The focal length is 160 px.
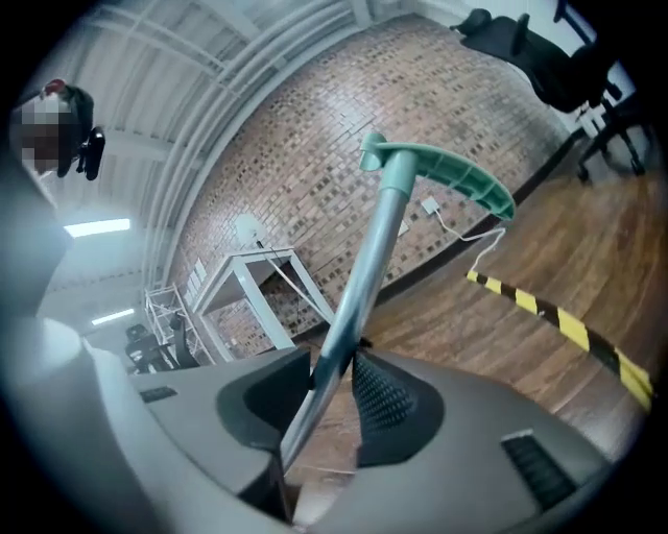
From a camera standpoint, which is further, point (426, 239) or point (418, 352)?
point (426, 239)

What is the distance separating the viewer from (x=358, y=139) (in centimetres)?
95.3

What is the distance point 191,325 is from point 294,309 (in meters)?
2.473

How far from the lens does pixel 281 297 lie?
137.4cm

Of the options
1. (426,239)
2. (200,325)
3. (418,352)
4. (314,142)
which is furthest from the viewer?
(200,325)

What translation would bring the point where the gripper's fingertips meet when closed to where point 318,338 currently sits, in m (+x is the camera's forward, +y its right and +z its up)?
(1.204, -0.120, -0.578)

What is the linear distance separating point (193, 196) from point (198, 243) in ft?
2.245

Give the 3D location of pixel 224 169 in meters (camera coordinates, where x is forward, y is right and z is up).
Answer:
(1.403, -1.231, 1.111)

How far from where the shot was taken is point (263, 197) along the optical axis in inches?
50.63

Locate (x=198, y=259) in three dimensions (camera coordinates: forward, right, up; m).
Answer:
(1.784, -1.863, 0.110)

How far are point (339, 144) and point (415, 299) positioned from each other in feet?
3.919

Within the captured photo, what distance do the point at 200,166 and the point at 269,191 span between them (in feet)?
4.762

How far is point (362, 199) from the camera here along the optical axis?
1030 mm

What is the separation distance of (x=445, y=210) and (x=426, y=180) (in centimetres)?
22.7

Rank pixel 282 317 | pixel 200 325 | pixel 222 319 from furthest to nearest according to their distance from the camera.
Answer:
pixel 200 325 → pixel 222 319 → pixel 282 317

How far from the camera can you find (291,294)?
1333 millimetres

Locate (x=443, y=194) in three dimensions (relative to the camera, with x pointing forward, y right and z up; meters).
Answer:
(0.843, 0.712, 0.472)

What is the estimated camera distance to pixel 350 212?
42.20 inches

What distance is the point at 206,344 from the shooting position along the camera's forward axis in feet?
6.984

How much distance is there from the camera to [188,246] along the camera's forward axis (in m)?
1.855

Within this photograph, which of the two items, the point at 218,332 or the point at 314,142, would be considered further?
the point at 218,332

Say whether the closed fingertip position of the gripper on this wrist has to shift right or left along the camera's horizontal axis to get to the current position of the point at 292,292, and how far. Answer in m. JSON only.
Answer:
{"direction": "left", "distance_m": 0.344}

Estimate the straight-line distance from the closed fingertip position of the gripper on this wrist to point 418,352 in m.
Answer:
0.484

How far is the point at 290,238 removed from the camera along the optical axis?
1.259 m

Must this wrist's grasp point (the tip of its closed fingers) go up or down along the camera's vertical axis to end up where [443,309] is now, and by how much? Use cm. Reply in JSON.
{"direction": "down", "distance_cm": 11.5}

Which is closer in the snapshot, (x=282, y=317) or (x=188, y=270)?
(x=282, y=317)

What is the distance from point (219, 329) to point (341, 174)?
240.5 cm
